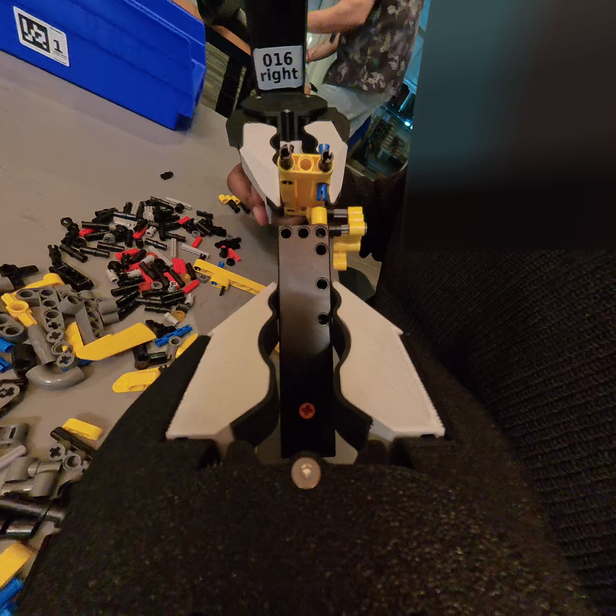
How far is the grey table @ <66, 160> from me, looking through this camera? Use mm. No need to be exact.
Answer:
227 mm
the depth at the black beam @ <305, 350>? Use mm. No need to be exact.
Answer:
116 mm
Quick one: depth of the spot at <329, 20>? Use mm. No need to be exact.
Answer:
1138 mm
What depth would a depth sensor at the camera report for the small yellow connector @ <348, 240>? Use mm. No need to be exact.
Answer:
143 mm
